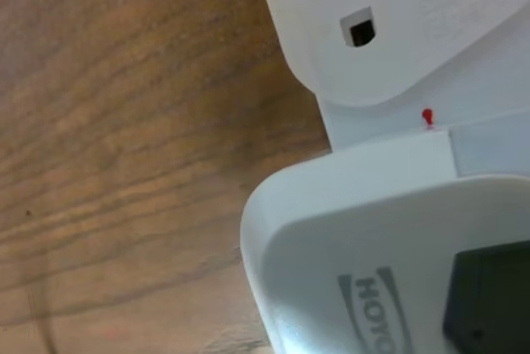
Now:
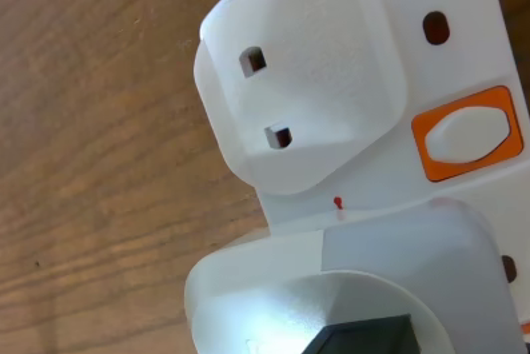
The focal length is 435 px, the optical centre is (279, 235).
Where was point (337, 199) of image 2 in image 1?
[426, 112]
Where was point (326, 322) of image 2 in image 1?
[459, 248]
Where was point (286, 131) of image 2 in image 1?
[367, 25]
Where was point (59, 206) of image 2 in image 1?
[55, 143]
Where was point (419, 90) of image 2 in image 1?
out of view
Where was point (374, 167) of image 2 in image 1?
[482, 68]
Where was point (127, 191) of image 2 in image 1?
[139, 123]
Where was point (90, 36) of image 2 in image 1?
out of view
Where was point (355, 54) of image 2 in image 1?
out of view
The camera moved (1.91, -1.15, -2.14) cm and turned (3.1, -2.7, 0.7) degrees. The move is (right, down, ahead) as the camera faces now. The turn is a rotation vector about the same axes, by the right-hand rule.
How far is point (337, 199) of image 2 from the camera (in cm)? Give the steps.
Match in image 1: (426, 112)
Lens distortion: small
With the camera's turn undone = (426, 112) rotated by (-3.1, 2.7, -0.7) degrees = (446, 133)
Disparity in x = 446 - 337 = 109 px
Pixels from centre = 446 - 279 = 167 px
Depth = (focal length * move right - pixels from centre * move ahead) / disparity = (435 * 1.91 - 167 * (-2.14)) / 109 = (830.85 - (-357.38)) / 109 = 1188.23 / 109 = 10.9 cm
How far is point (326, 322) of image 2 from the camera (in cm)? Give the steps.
Match in image 1: (459, 248)
Lens distortion: small
With the camera's turn undone = (459, 248) rotated by (-3.1, 2.7, -0.7) degrees = (484, 270)
Disparity in x = 484 - 326 = 158 px
Pixels from centre = 484 - 279 = 205 px
Depth = (focal length * move right - pixels from centre * move ahead) / disparity = (435 * 1.91 - 205 * (-2.14)) / 158 = (830.85 - (-438.7)) / 158 = 1269.55 / 158 = 8.0 cm
